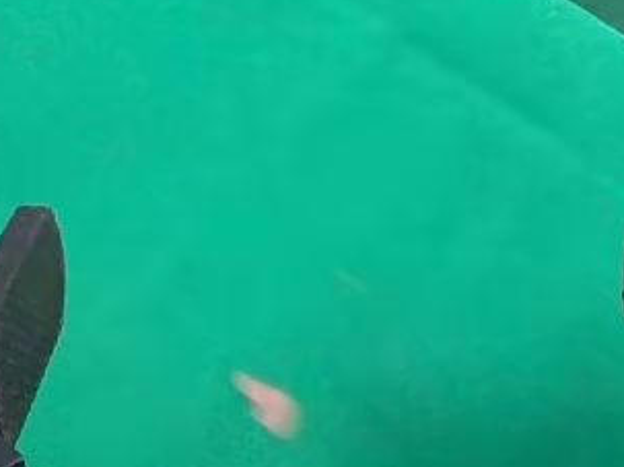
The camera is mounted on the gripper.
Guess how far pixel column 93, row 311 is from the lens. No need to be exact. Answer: 48 cm
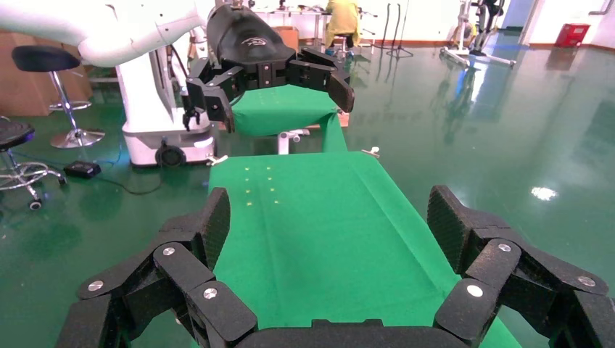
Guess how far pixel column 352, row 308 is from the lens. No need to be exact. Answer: 61 cm
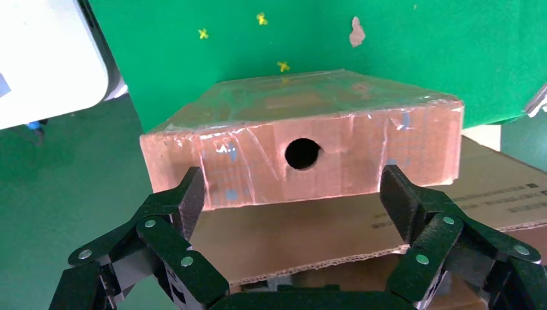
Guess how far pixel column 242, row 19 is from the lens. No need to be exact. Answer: 35 cm
